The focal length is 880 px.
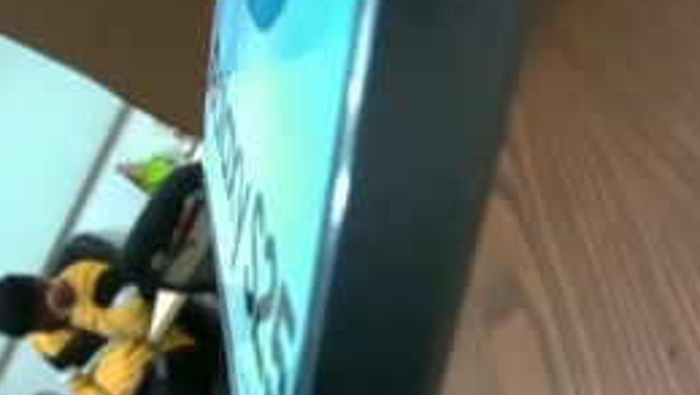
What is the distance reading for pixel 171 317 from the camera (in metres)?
2.304

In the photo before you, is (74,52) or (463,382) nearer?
(463,382)

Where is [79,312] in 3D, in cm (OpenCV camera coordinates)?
(-77.1, 32.7, 244.2)

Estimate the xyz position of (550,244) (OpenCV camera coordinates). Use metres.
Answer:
(0.131, 0.031, 0.595)

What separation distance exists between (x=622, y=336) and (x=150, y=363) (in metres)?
2.068

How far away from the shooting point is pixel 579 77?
656 mm

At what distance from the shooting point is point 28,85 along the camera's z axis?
7.262 ft

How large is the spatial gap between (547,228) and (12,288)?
83.66 inches

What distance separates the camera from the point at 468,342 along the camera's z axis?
636 mm

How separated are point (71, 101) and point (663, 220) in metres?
1.982

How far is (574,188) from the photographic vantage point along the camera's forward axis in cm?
59.8

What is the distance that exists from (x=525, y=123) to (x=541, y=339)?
20.9 centimetres

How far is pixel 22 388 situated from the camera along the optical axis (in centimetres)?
264.8

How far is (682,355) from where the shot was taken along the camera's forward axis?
44.4 cm

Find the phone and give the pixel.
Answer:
(347, 166)

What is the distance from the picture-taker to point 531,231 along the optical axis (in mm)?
624
